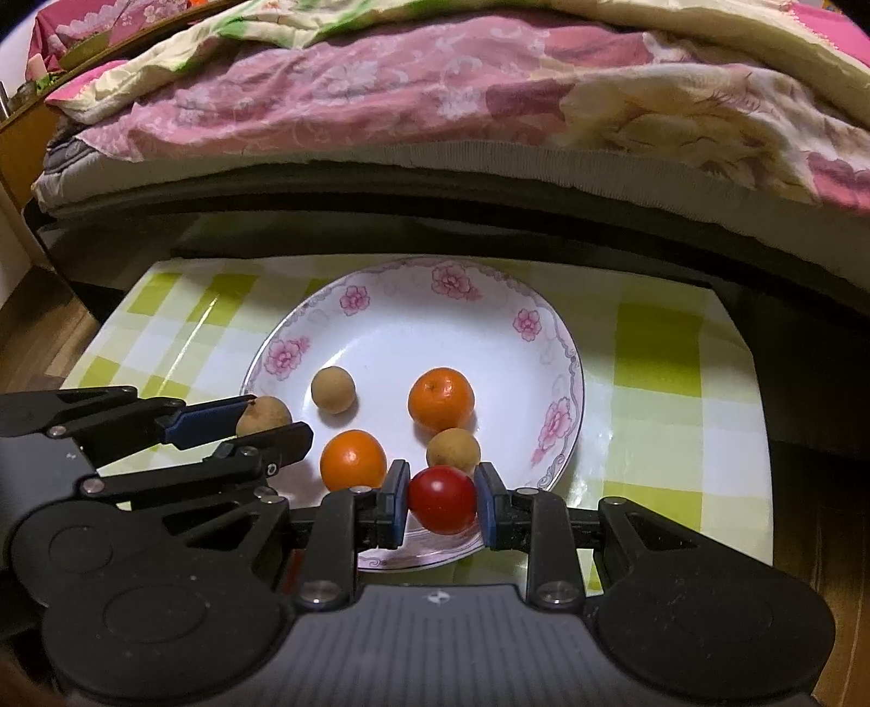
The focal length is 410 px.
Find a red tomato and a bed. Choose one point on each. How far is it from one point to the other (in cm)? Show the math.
Red tomato: pixel (443, 499), depth ≈ 12.3 cm
Bed: pixel (435, 93), depth ≈ 17.0 cm
Difference across the image ≈ 18.3 cm
Depth difference = 17.0 - 12.3 = 4.7 cm
Distance = √(difference across the image² + depth difference²) = √(18.3² + 4.7²) = 18.9 cm
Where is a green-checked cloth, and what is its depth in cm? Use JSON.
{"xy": [653, 348], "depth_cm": 21.5}
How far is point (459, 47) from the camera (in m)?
0.165
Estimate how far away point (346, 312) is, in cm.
24.8
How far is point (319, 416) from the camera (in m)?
0.223
